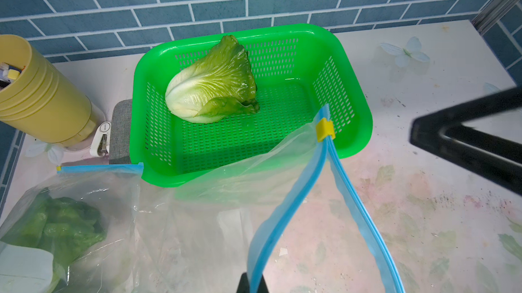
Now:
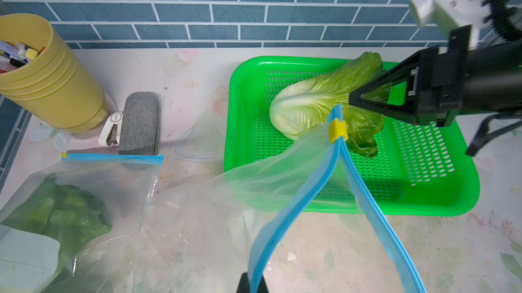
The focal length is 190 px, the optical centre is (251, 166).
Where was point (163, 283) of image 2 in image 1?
[160, 285]
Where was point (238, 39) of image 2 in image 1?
hidden
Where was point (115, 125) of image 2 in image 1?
[104, 135]
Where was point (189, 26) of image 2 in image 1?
[171, 28]
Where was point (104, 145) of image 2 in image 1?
[95, 155]
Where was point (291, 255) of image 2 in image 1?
[283, 250]
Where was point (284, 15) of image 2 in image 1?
[266, 7]
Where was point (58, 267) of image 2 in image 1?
[53, 277]
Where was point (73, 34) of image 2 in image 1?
[59, 48]
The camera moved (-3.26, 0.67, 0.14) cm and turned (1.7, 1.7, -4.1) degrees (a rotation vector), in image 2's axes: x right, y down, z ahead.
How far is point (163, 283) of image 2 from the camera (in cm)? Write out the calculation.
Match in image 1: (160, 285)
Lens distortion: small, but non-square pixels can throw off triangulation
Depth by eye ≈ 29.8 cm
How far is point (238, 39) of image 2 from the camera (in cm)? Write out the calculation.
Match in image 1: hidden, so can't triangulate
Depth by eye ≈ 47.7 cm
